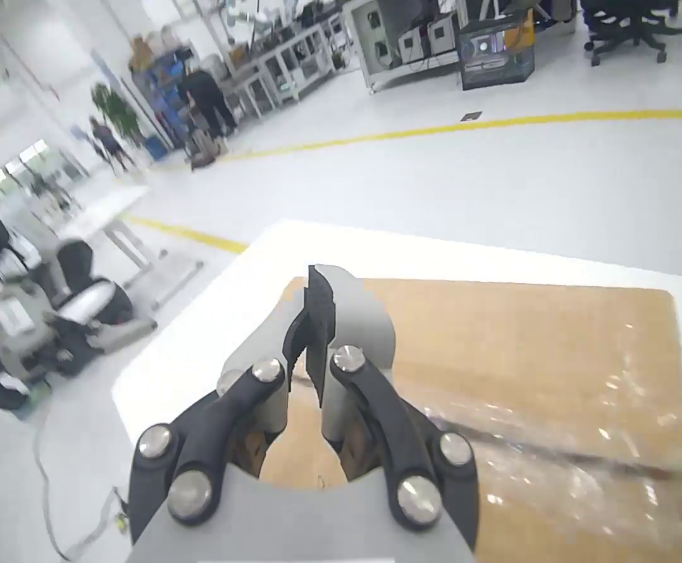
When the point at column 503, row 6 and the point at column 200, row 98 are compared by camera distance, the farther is the point at column 200, row 98.
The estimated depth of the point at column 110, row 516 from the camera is 1.04 m.
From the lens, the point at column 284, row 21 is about 3.94 m away.
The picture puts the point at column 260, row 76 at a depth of 4.09 m.
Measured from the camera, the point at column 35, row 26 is 4.89 m away.
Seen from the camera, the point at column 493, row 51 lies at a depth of 2.18 m.
